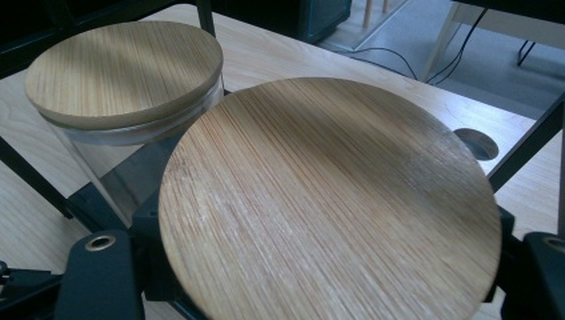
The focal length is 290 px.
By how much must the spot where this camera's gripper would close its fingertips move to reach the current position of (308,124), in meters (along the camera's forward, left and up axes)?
(-0.032, 0.001, 0.016)

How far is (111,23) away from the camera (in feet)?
0.669

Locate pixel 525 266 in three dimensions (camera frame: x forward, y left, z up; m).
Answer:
(0.064, -0.054, -0.024)

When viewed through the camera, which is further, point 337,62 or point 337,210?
point 337,62

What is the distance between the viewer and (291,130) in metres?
0.079

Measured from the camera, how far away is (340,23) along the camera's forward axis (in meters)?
1.943

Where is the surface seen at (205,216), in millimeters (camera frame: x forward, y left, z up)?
(64, 17, -13)

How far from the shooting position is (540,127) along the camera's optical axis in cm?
17.5

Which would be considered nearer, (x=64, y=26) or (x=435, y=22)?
(x=64, y=26)

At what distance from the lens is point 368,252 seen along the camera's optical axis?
58 millimetres

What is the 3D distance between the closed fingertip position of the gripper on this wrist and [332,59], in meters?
0.363

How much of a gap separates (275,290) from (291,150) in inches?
1.34

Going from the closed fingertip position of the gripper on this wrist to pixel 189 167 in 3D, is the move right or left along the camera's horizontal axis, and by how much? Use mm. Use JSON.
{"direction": "left", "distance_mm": 32}

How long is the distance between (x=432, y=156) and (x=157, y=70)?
0.298ft

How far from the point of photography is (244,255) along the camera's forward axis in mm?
58

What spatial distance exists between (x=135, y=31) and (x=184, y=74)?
0.042m

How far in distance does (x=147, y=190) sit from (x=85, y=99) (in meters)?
0.043

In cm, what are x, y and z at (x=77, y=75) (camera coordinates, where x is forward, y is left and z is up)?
(9.8, 6.9, 2.9)

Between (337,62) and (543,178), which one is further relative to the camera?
(337,62)

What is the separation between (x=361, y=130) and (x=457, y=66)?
1.926m

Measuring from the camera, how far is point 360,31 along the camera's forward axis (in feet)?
6.174

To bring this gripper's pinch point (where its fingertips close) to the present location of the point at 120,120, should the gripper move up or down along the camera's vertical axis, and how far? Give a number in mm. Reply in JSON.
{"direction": "up", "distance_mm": 18}

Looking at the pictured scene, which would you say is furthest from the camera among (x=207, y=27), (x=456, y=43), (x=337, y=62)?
(x=456, y=43)

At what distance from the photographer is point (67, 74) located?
0.098m

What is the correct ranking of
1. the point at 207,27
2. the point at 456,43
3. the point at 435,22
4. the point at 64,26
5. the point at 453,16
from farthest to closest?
the point at 435,22
the point at 456,43
the point at 453,16
the point at 207,27
the point at 64,26

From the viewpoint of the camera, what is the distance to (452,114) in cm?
35.3

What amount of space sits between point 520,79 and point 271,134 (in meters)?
2.017
